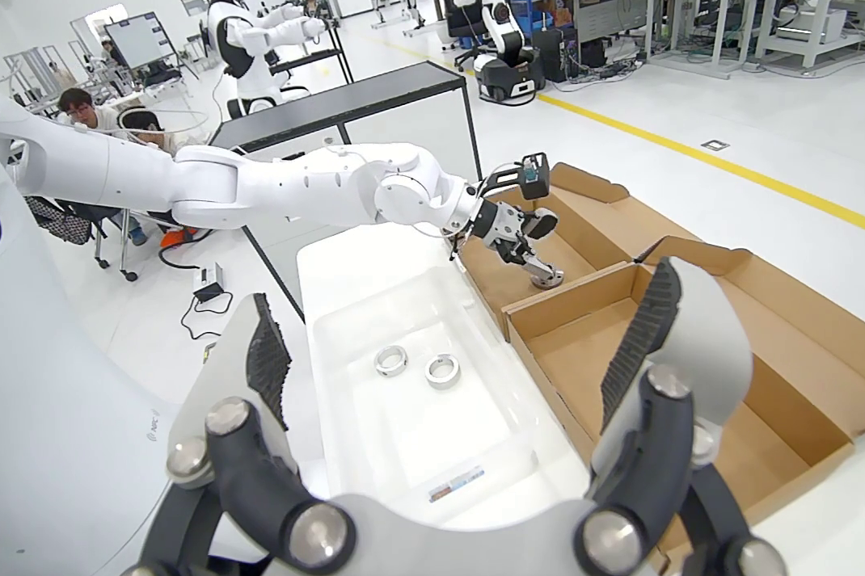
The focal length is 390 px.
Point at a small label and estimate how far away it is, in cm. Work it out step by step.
Location: (469, 476)
Edges: (429, 498), (483, 469)
Size in the image = √((483 - 429)² + (498 - 469)²) = 61 px
Physical size ≈ 6.8 cm
Distance = focal length · physical size / size in the image = 390 · 6.8 / 61 = 43.5 cm
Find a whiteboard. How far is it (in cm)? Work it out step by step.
Location: (142, 40)
Edges: (117, 48), (164, 31)
Size in the image = √((164 - 117)² + (48 - 31)²) = 50 px
Physical size ≈ 51.9 cm
Distance = focal length · physical size / size in the image = 390 · 51.9 / 50 = 404.8 cm
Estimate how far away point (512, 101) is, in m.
3.713
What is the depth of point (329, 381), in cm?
58.3
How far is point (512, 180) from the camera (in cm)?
53.5
